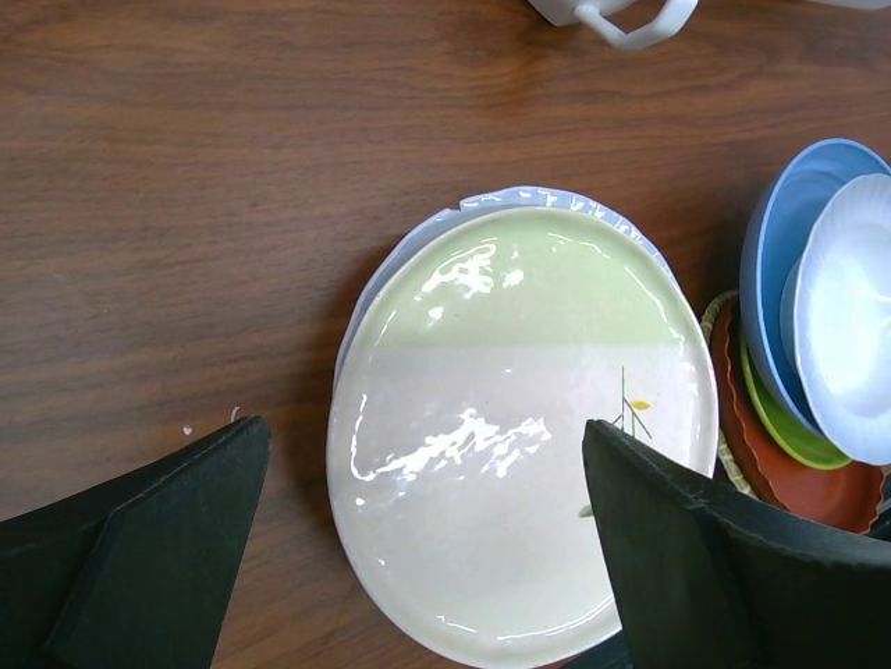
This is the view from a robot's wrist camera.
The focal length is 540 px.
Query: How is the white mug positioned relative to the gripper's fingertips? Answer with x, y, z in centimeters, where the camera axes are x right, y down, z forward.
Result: (9.8, -16.6, 10.1)
